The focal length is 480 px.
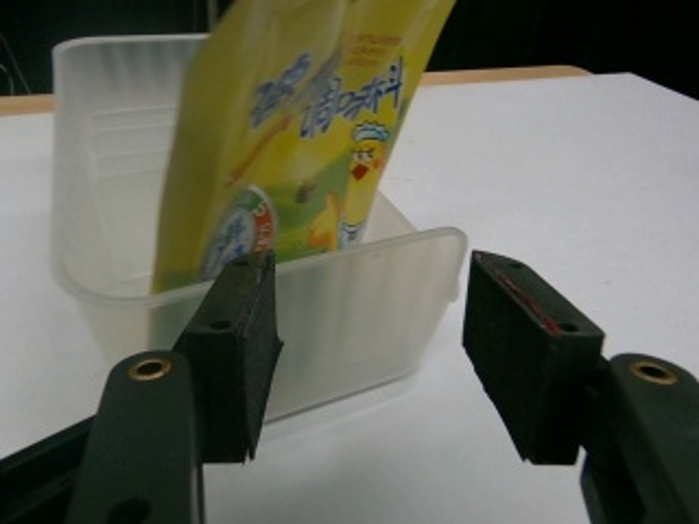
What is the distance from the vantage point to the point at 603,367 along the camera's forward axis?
0.072 m

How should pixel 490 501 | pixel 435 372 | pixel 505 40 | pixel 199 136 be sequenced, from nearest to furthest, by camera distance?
pixel 199 136 → pixel 490 501 → pixel 435 372 → pixel 505 40

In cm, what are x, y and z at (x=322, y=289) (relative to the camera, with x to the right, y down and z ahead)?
(-0.9, 0.9, 15.3)

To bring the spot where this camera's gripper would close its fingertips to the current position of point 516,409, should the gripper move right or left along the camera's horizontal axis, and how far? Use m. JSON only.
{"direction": "right", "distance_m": 0.025}

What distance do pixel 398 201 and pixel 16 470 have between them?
0.302 meters

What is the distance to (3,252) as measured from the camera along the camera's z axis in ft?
0.850

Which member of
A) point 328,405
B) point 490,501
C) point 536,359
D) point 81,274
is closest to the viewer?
point 536,359

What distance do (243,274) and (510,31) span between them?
5.597ft

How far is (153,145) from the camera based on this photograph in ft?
0.808

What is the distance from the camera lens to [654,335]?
26.5 centimetres

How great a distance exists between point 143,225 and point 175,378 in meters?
0.193

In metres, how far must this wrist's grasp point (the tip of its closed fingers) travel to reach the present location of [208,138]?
0.057

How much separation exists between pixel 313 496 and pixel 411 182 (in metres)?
0.249

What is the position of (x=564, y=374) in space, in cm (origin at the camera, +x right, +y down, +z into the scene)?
(3.3, 1.7, 7.4)

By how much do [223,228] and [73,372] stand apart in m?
0.121

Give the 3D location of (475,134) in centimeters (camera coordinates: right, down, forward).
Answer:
(11.7, -11.9, 44.8)

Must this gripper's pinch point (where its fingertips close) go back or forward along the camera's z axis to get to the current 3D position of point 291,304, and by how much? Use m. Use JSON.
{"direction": "forward", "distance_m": 0.038}

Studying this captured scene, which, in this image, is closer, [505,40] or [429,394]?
[429,394]

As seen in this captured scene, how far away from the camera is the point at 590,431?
74 millimetres

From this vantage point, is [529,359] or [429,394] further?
[429,394]

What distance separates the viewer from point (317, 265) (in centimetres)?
14.6

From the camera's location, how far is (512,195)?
367 millimetres

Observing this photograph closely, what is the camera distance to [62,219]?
14.1cm

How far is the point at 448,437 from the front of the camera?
0.660 ft

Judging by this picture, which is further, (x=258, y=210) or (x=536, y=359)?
(x=258, y=210)

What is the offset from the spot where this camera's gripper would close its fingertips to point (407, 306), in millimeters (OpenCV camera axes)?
(17, 9, 66)

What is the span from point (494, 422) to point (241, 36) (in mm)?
181
